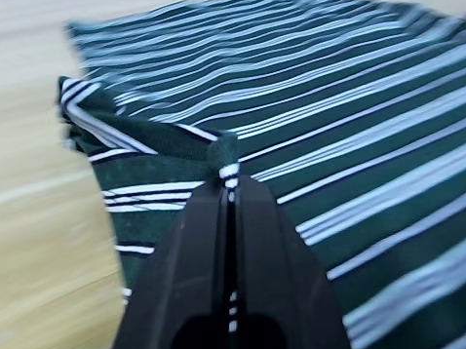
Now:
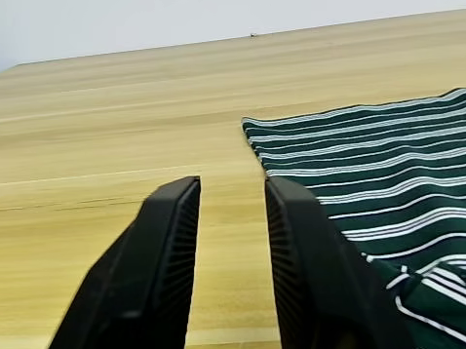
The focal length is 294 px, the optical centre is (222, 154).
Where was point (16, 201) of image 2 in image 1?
out of view
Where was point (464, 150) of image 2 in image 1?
[258, 28]
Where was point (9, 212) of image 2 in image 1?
out of view
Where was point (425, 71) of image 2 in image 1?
out of view
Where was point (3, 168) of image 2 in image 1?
out of view
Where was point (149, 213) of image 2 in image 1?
on the gripper
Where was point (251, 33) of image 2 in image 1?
out of view
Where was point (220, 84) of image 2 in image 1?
out of view
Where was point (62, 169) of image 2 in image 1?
out of view
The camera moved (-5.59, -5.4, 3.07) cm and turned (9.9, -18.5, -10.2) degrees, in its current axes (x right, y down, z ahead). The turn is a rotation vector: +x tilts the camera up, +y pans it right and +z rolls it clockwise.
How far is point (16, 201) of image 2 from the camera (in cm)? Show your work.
Same point in image 1: out of view, so can't triangulate
Depth ~ 25.3 cm
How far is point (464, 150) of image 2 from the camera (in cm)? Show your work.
Same point in image 1: (258, 28)
Lens distortion: small
With the camera's turn undone = (258, 28) rotated by (-9.9, 18.5, 10.2) degrees = (376, 92)
Disparity in x = 376 - 464 = -88 px
Pixels from centre = 376 - 222 = 154 px
Depth = (focal length * move right - pixels from centre * move ahead) / disparity = (294 * (-5.59) - 154 * 3.07) / (-88) = (-1643.46 - 472.78) / (-88) = -2116.24 / (-88) = 24.0 cm
